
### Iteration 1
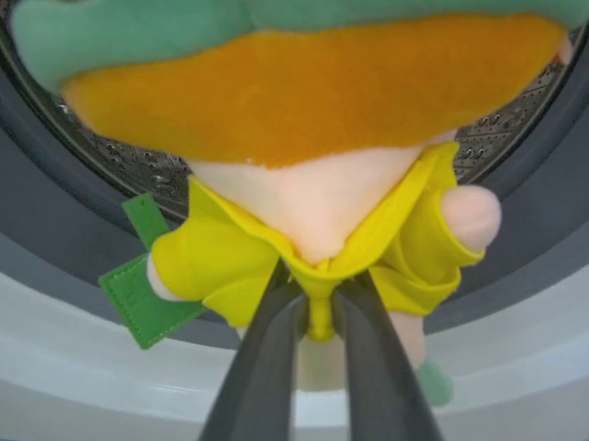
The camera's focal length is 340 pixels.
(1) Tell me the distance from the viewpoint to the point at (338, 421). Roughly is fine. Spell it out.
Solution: two hundred forty-nine millimetres

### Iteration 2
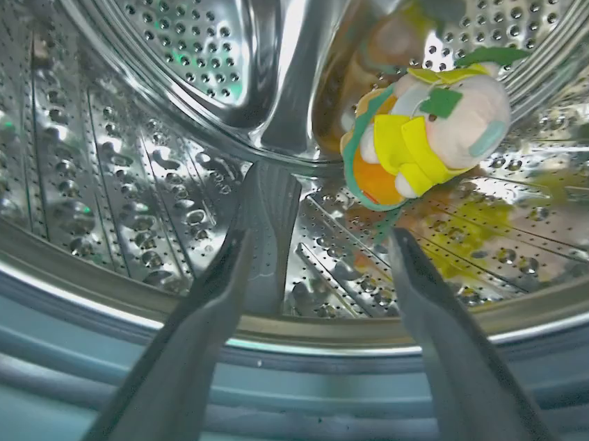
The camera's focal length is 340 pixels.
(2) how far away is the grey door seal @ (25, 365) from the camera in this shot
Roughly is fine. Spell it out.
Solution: one hundred twenty millimetres
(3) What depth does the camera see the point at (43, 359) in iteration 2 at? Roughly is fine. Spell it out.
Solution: one hundred twenty-five millimetres
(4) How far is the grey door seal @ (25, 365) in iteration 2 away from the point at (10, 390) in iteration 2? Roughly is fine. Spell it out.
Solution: nine millimetres

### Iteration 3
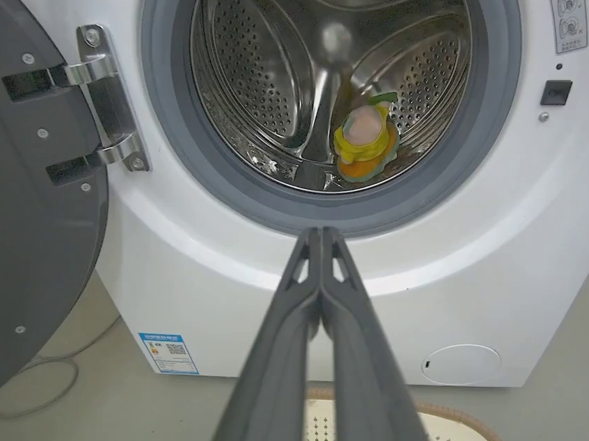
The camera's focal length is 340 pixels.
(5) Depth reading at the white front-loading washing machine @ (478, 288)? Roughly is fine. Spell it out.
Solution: three hundred ninety millimetres
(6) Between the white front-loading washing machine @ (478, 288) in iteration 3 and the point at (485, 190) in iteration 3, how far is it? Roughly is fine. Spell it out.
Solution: one hundred twenty-six millimetres
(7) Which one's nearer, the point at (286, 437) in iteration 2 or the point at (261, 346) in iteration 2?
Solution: the point at (286, 437) in iteration 2
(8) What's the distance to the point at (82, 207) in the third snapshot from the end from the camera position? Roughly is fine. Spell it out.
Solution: two hundred eight millimetres
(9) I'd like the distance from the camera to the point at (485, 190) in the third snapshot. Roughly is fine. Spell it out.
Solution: three hundred forty millimetres
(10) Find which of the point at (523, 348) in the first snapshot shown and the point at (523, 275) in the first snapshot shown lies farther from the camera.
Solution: the point at (523, 348) in the first snapshot shown
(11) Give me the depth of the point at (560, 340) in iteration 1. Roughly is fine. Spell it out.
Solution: one hundred eighty-two millimetres
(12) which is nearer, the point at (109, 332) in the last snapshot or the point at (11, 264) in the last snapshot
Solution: the point at (11, 264) in the last snapshot
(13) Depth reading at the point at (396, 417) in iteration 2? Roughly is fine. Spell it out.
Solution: one hundred seventeen millimetres
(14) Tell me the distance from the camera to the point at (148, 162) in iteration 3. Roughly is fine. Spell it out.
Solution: three hundred seventy-nine millimetres
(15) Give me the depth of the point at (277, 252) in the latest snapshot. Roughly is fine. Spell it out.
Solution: four hundred thirty millimetres
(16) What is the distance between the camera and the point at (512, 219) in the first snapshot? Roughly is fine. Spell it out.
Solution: one hundred seventy-four millimetres
